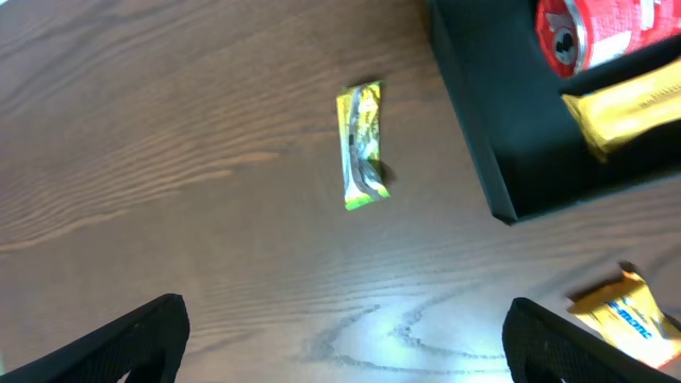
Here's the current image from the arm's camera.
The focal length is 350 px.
Q1. Are both of these false from the camera's view: 'the yellow snack packet at pixel (615, 307) is left of the gripper' and 'the gripper is right of the yellow snack packet at pixel (615, 307)'?
A1. Yes

Q2. Scanning upward from the bottom edge of the image, which of the green packet at pixel (358, 101) or the yellow snack packet at pixel (615, 307) do you hit first?
A2. The yellow snack packet

Q3. Copying the photo's arrangement of the yellow snack packet at pixel (615, 307) and the green packet at pixel (358, 101) onto a shelf, which side would the green packet at pixel (358, 101) occupy, left or right?
A3. Left

Q4. If pixel rows were numbered from the bottom of the photo upward, which of the yellow snack packet at pixel (615, 307) or the green packet at pixel (358, 101) would sit on a lower-numbered row?
A4. The yellow snack packet

